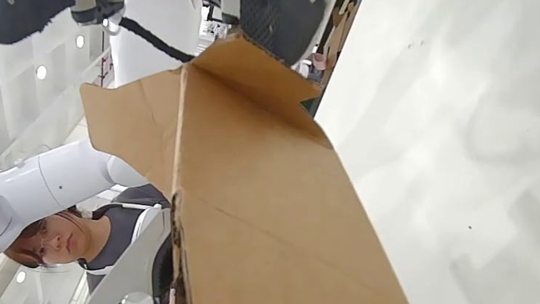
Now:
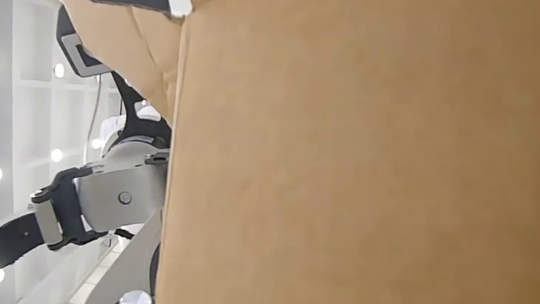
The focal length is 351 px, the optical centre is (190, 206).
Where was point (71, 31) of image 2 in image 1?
out of view
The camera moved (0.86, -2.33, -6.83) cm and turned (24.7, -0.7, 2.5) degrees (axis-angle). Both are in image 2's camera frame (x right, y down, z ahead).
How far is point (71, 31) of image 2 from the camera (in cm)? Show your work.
Match in image 1: out of view, so can't triangulate
Depth by eye ≈ 19.9 cm
